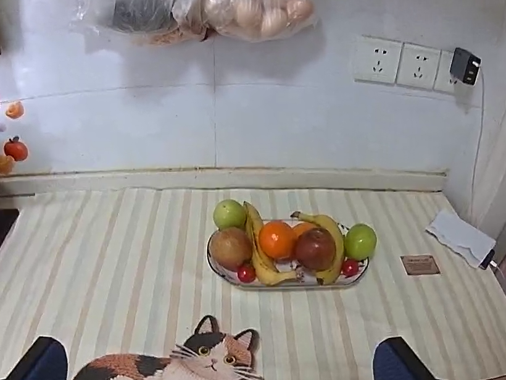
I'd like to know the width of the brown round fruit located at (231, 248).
0.064 m
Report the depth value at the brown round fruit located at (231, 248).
0.591 m
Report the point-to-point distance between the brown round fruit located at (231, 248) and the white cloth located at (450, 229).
0.476 m
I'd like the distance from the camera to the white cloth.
0.687 m
